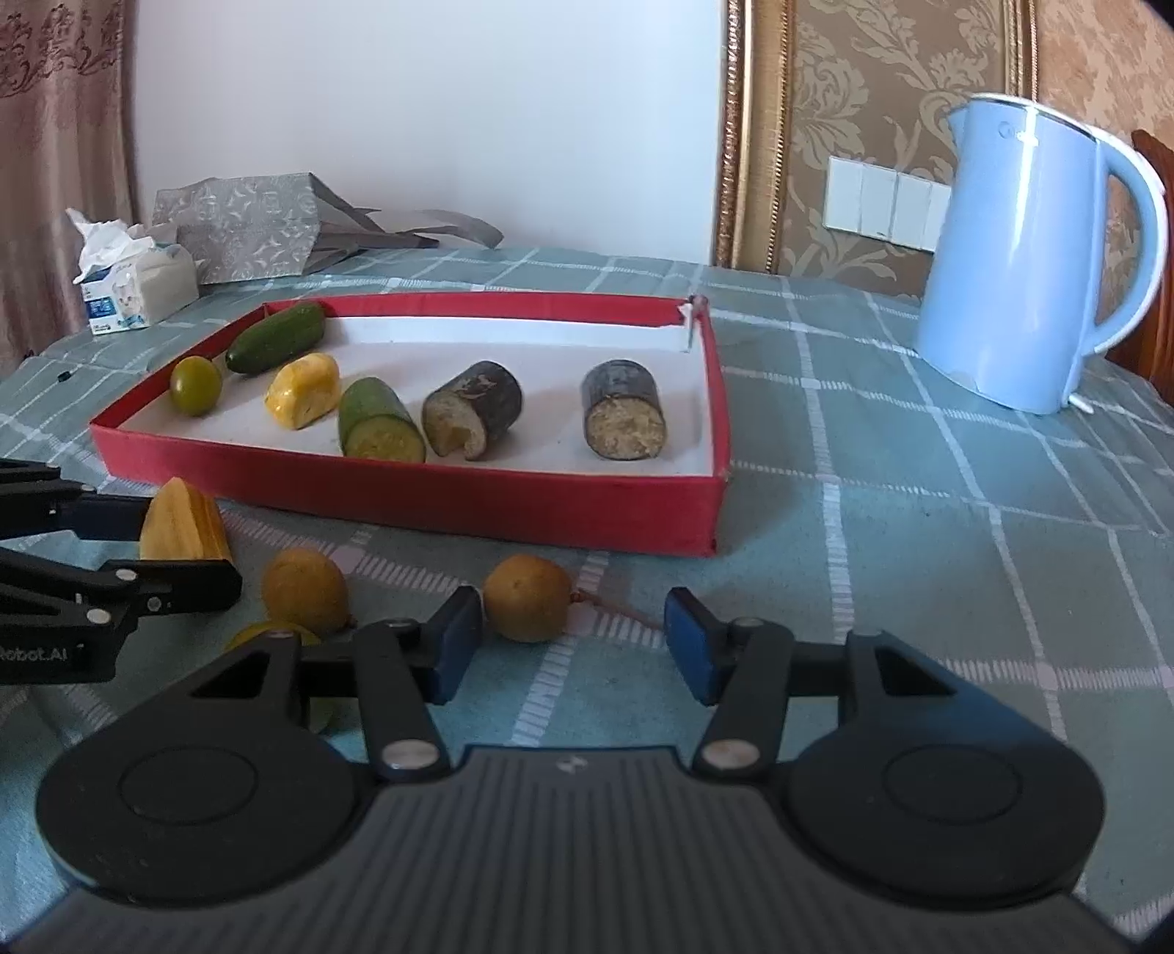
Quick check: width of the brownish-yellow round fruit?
~2.9 cm
